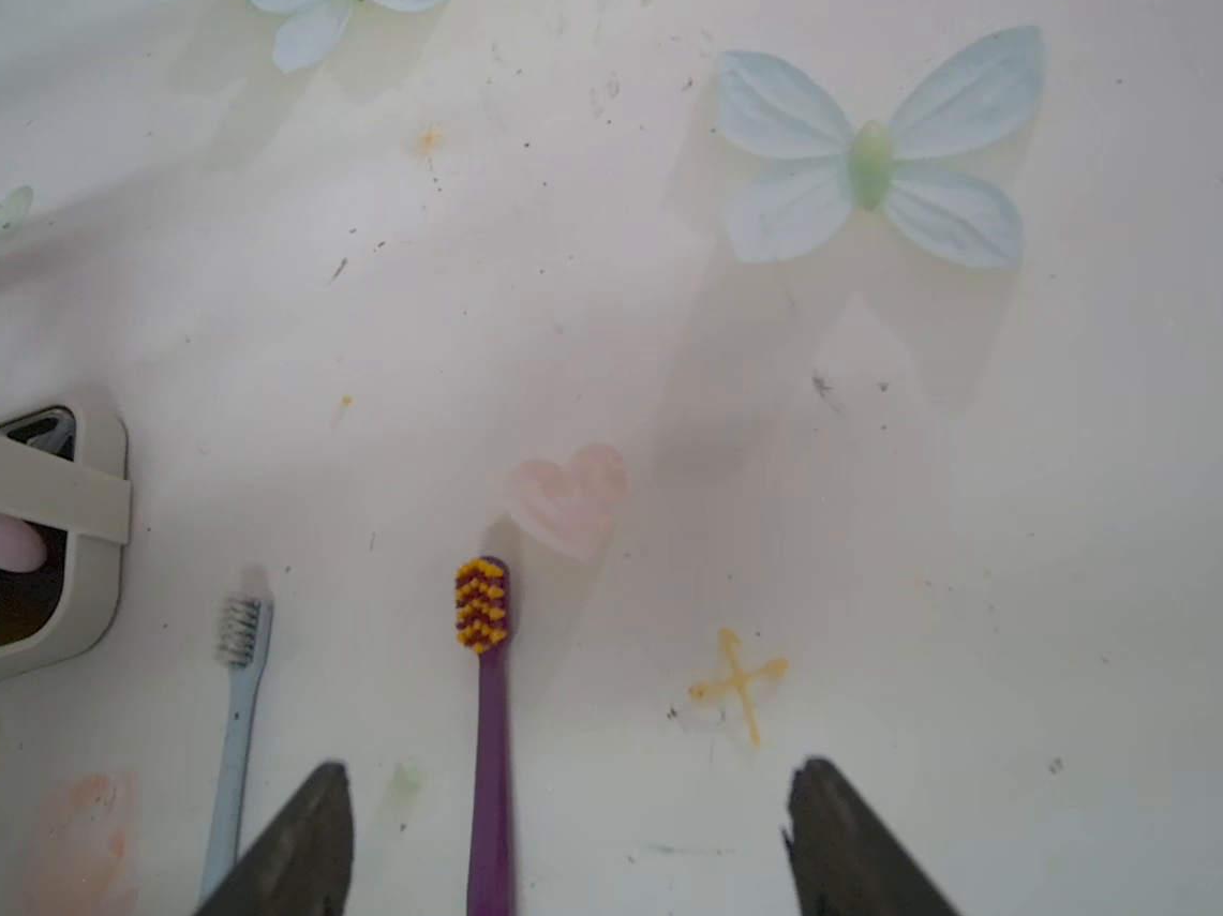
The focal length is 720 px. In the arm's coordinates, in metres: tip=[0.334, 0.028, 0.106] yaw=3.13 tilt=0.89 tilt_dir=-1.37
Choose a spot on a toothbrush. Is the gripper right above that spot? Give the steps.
Toothbrush: at (485, 576)
Going straight down, the gripper lands at: (670, 748)
Gap right in the picture ≈ -0.049 m
Gap up in the picture ≈ 0.040 m
Picture right, in the arm's axes = (cos(yaw), sin(yaw)) = (cos(3.13), sin(3.13)) = (-1.000, 0.012)
Picture up, in the arm's axes = (-sin(yaw), cos(yaw)) = (-0.012, -1.000)
Move = gap right × picture right + gap up × picture up = -0.049 × (-1.000, 0.012) + 0.040 × (-0.012, -1.000) = (0.049, -0.041) m
Target = tip + move = (0.334, 0.028) + (0.049, -0.041) = (0.383, -0.013) m
Length of the move = √(0.049² + (-0.041)²) = 0.064 m
Lined up (within 0.02 m)? 0.064 ≥ 0.02, so no
